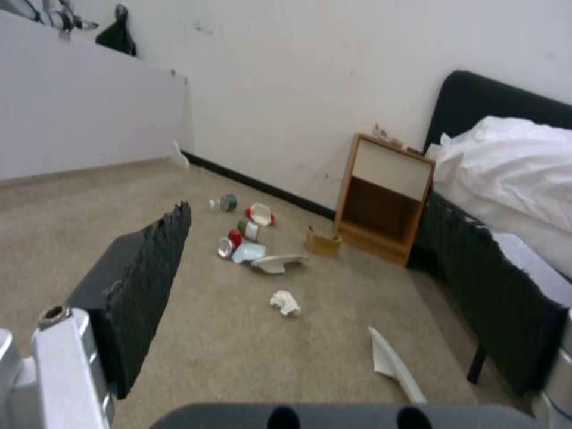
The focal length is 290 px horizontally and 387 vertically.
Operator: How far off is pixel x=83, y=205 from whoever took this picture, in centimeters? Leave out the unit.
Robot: 103.7
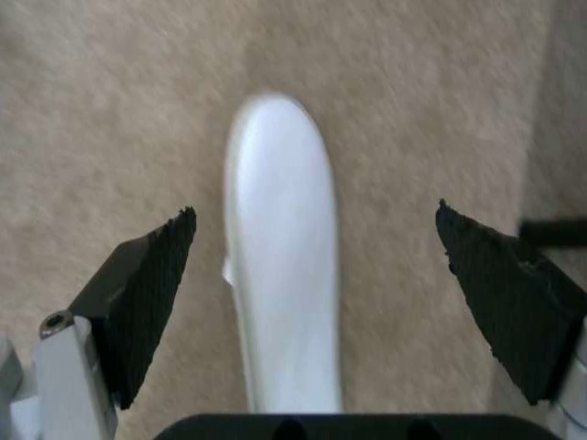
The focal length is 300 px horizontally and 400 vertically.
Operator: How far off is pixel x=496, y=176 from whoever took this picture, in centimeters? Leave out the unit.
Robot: 33.8
